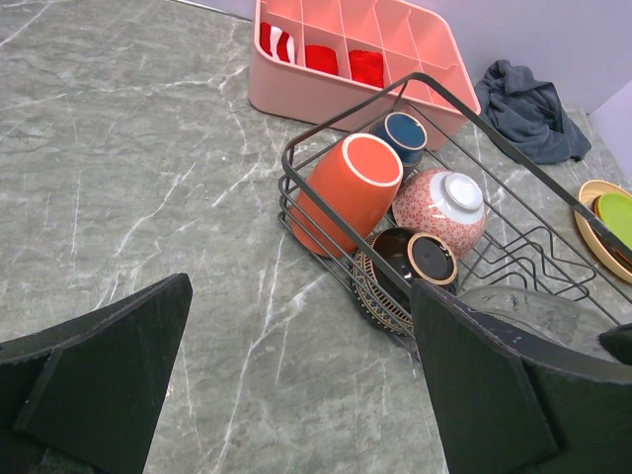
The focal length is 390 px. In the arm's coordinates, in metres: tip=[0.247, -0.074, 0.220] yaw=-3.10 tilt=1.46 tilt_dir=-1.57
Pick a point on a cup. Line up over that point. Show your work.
Cup: pixel (398, 128)
Where the gripper would land: (218, 390)
Error right in the image ≈ 0.128 m
Error up in the image ≈ 0.245 m
Image right, in the arm's axes = (cos(yaw), sin(yaw)) = (cos(-3.10), sin(-3.10)) = (-0.999, -0.042)
Image up, in the arm's axes = (-sin(yaw), cos(yaw)) = (0.042, -0.999)
Move = error right * image right + error up * image up = 0.128 * (-0.999, -0.042) + 0.245 * (0.042, -0.999) = (-0.118, -0.250) m
Goal = tip + move = (0.247, -0.074) + (-0.118, -0.250) = (0.129, -0.324) m
Distance to move = sqrt((-0.118)^2 + (-0.250)^2) = 0.276 m
Already lined up (within 0.02 m)? 0.276 >= 0.02, so no
